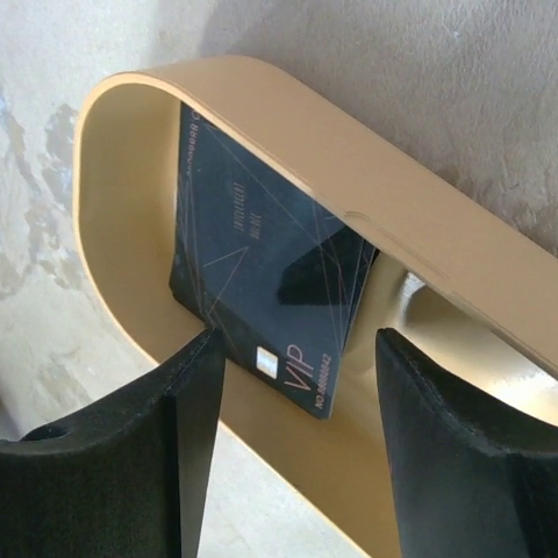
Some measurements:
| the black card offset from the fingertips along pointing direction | 18 mm. |
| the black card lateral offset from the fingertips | Left: 8 mm. |
